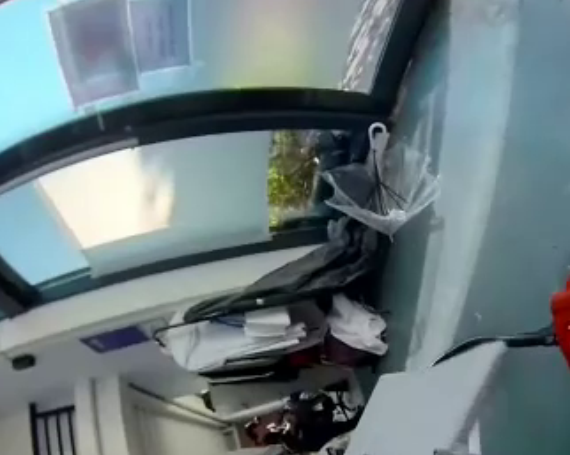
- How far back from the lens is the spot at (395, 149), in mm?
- The spot at (395, 149) sits about 1383 mm away.
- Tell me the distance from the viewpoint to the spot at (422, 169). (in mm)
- Roughly 1180 mm from the viewpoint.
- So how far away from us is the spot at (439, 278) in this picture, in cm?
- About 107.9 cm from the camera.
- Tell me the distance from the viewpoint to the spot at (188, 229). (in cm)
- I'd estimate 173.4 cm.
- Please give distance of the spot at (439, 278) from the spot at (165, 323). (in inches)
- Looks like 66.9 in.
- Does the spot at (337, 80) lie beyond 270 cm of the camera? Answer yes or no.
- no
